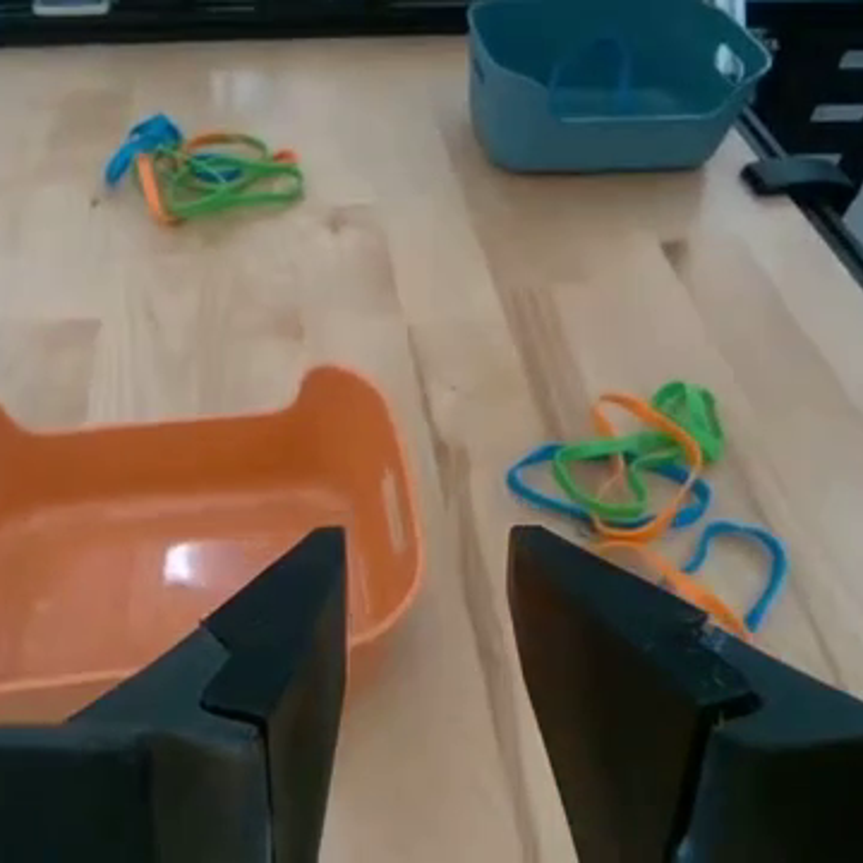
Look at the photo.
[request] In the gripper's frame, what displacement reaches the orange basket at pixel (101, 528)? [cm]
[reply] left: 10 cm, down: 7 cm and forward: 16 cm
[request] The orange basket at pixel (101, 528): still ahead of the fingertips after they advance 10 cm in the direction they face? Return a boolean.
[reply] true
